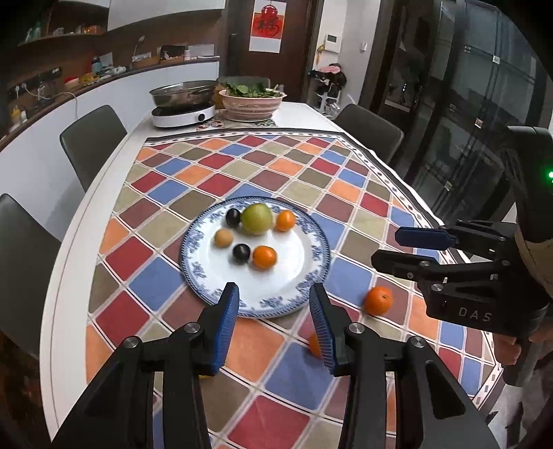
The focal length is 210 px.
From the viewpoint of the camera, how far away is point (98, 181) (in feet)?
1.299

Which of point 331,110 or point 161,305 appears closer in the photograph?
point 161,305

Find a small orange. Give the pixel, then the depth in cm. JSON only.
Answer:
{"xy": [285, 220], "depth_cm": 32.7}

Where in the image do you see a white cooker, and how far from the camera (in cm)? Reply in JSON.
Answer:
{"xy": [178, 120], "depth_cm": 58.3}

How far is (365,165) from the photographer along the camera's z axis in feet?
1.852

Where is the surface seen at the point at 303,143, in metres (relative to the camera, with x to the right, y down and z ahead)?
(0.089, -0.281, 0.607)

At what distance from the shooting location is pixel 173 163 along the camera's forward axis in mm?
464

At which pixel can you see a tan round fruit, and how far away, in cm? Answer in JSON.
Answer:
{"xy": [224, 237], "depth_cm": 29.3}

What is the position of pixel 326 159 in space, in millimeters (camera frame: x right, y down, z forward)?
(144, -207, 548)

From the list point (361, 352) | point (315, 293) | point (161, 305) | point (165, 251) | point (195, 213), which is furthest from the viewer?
point (195, 213)

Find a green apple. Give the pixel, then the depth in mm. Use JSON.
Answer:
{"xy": [256, 218], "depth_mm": 303}

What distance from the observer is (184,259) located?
273 millimetres

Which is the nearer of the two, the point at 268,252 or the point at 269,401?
the point at 269,401

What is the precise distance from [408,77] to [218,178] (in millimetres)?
2797

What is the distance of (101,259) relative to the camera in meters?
0.260

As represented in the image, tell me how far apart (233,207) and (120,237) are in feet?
0.688

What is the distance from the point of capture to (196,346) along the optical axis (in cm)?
7.1

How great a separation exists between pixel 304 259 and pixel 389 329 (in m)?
0.163

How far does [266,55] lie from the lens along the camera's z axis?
1642 millimetres

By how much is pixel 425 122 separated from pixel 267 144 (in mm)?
1359

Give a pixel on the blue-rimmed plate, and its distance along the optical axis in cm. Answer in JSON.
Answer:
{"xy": [313, 242], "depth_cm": 32.4}

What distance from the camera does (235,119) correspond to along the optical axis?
678 mm

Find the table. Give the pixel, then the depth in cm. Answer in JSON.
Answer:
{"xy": [104, 193], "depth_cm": 36.6}
